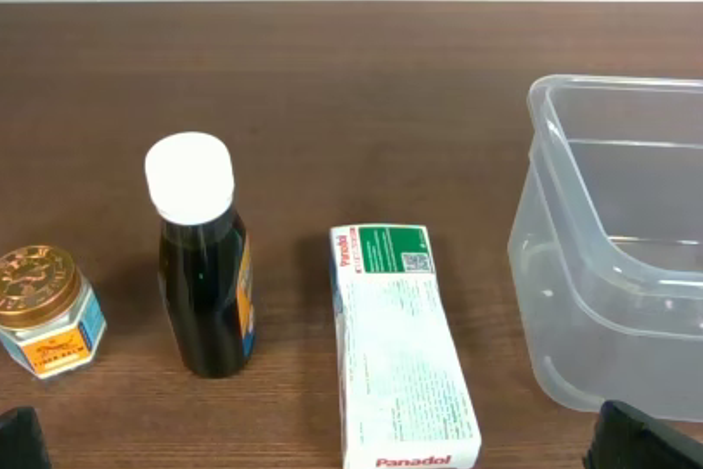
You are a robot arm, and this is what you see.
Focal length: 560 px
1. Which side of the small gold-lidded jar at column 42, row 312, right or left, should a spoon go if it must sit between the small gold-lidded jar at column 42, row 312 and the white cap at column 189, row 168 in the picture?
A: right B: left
A
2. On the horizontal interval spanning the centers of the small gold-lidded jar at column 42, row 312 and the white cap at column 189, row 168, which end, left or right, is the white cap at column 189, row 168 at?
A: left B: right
B
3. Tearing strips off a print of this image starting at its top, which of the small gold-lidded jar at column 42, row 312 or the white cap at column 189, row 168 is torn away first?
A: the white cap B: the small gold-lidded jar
A
